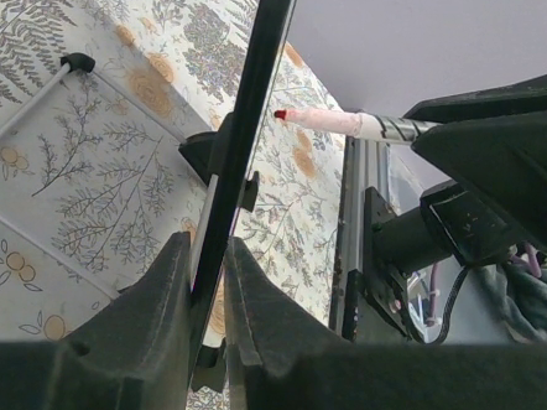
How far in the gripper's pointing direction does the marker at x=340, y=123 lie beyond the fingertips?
Still 63 mm.
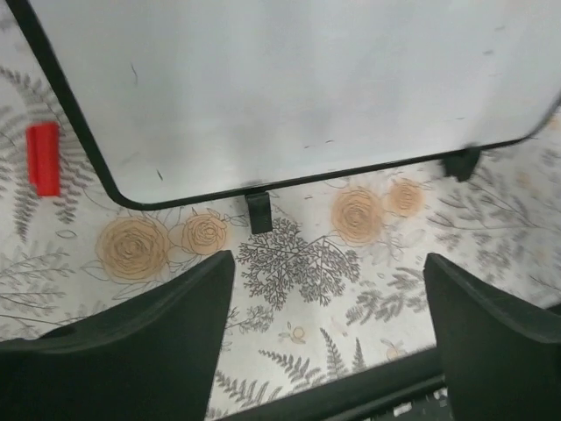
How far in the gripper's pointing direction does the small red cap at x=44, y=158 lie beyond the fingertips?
Still 73 mm.
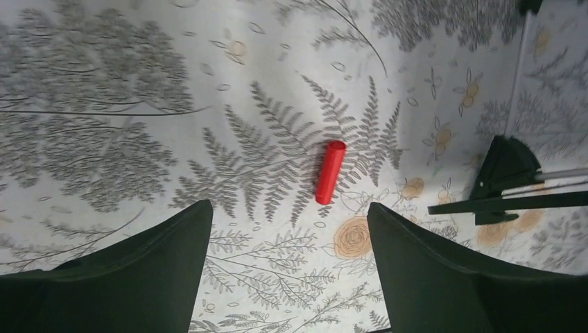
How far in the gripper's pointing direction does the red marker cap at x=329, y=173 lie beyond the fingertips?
Still 38 mm.
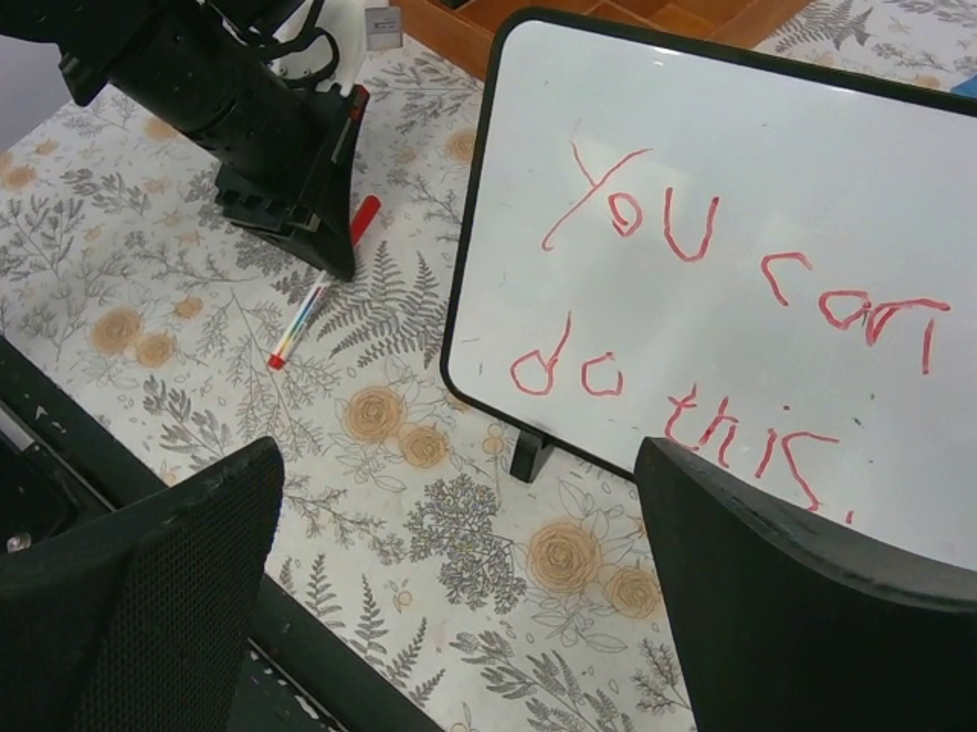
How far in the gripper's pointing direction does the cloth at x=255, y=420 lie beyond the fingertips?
Still 172 mm.
